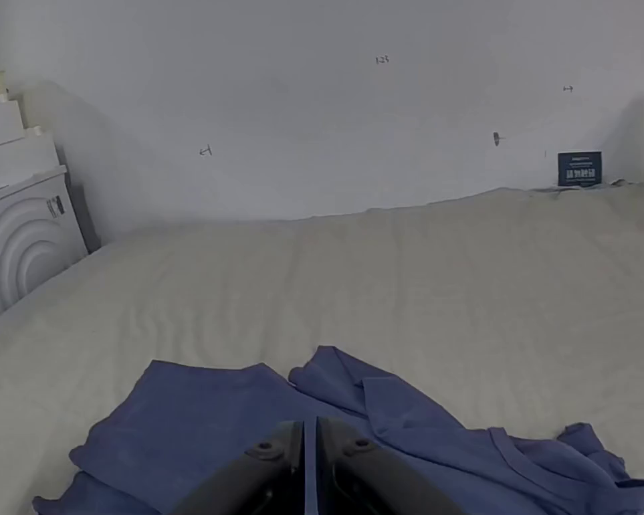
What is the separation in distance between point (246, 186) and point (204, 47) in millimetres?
521

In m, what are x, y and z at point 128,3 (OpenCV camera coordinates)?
(-0.718, -0.950, 1.091)

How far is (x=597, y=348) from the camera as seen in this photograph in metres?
0.429

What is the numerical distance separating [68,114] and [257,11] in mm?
907

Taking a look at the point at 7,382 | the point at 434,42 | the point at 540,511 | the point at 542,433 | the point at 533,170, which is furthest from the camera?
the point at 533,170

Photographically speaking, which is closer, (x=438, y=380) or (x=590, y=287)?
(x=438, y=380)

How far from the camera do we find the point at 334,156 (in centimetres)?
122.9

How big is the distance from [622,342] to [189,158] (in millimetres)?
1356

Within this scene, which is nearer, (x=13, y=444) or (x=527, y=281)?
(x=13, y=444)

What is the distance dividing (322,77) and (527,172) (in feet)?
2.450

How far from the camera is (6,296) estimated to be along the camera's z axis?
96.3 cm

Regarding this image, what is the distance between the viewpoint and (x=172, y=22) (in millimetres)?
1111

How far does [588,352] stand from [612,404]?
0.327 feet

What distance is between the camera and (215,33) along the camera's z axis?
1115mm

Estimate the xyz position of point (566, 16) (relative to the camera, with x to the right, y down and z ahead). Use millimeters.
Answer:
(803, -784, 911)

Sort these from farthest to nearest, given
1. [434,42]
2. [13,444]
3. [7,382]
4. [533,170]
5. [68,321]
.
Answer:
[533,170] > [434,42] > [68,321] > [7,382] > [13,444]

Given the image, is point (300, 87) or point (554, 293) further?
point (300, 87)

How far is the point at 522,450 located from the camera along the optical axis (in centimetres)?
32.0

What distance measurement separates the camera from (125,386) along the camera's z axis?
1.707 ft

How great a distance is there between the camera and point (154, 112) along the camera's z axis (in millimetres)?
1253

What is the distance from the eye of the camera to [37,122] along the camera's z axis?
4.356ft

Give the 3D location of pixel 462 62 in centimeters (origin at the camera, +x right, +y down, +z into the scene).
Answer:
(44.3, -61.0, 104.5)

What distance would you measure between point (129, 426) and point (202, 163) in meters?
1.050
